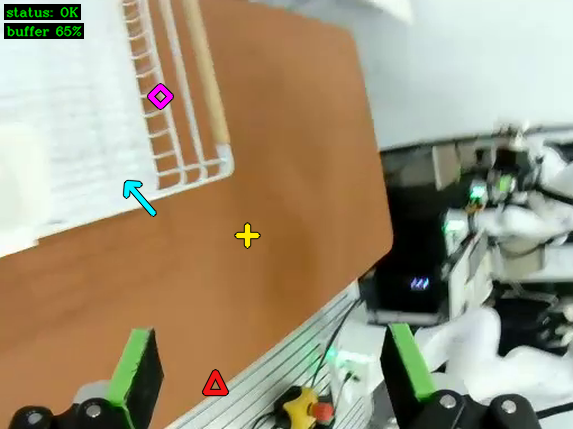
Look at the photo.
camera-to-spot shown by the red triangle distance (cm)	52.1
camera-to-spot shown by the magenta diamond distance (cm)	48.3
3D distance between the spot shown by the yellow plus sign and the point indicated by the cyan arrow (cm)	21.4
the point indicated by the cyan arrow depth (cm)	43.6
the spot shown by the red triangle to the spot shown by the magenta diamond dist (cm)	38.8
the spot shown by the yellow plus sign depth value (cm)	59.9
